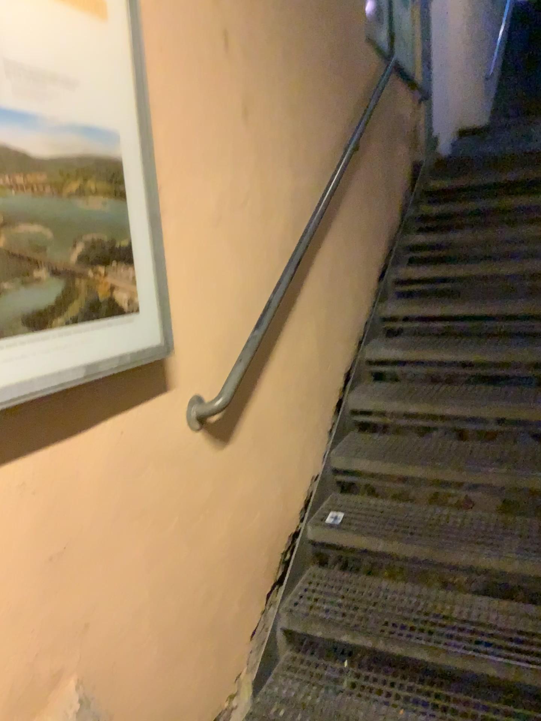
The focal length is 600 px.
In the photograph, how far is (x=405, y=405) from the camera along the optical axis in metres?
2.55

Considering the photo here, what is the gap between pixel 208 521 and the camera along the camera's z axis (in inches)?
67.2

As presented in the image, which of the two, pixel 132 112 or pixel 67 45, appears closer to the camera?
pixel 67 45

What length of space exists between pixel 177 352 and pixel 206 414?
0.21m

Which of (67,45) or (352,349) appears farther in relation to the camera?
(352,349)

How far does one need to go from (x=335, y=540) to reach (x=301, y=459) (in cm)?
35

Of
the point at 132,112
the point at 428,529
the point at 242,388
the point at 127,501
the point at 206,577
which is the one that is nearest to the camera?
the point at 132,112

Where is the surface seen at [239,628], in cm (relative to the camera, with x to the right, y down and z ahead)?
(-9, 87, 189)

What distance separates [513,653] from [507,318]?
152 centimetres

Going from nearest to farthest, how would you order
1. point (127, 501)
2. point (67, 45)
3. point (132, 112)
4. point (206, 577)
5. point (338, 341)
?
point (67, 45) → point (132, 112) → point (127, 501) → point (206, 577) → point (338, 341)

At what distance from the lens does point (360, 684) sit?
1828mm

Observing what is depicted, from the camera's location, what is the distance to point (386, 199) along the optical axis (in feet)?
11.2

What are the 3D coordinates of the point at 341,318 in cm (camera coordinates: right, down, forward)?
(32, -15, 266)

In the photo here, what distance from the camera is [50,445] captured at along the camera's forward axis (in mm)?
1174

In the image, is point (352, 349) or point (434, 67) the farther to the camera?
point (434, 67)

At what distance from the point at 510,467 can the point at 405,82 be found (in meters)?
2.72

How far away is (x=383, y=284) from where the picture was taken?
10.5 ft

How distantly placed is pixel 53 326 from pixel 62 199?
241mm

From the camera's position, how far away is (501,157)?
3.90 meters

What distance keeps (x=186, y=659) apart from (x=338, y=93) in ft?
7.65

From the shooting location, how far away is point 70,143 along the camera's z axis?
3.75ft

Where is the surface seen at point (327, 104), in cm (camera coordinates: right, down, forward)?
(25, -107, 257)

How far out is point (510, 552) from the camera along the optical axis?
6.47 ft
